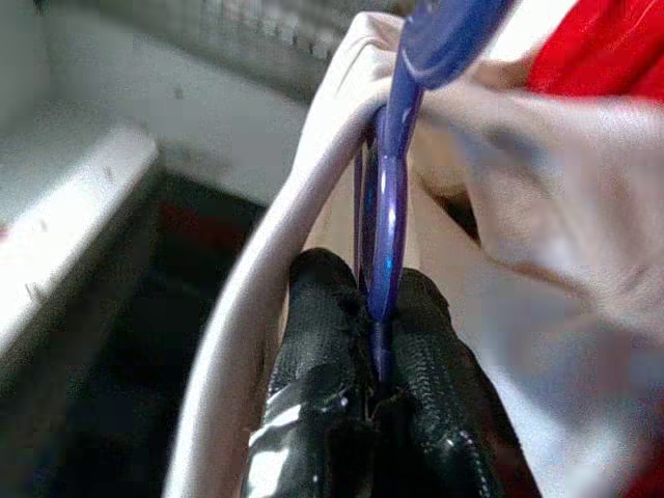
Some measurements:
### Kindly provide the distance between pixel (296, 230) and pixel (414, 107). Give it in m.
0.033 metres

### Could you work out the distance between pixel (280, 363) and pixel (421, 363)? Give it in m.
0.021 metres

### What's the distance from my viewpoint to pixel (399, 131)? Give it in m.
0.067 metres

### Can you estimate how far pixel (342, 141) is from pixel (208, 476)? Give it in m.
0.070 metres

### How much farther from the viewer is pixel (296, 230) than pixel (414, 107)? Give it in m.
0.020 metres

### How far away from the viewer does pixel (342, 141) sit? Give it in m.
0.083 metres

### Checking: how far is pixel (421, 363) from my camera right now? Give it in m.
0.062 metres

